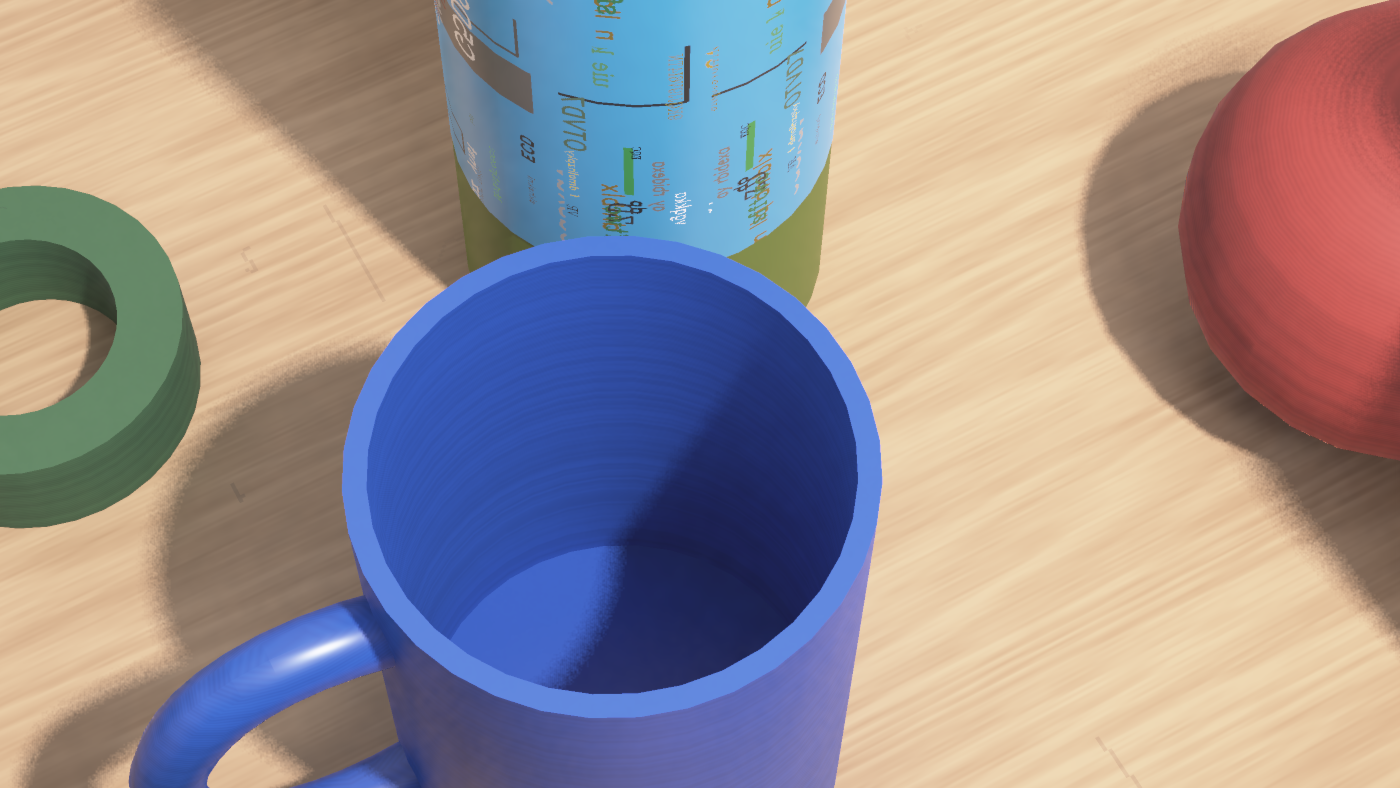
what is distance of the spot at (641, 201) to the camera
38.6 cm

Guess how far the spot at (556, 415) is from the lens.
38.0 cm

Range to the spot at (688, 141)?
37.4 cm

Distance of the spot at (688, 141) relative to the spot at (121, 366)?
10.4 cm

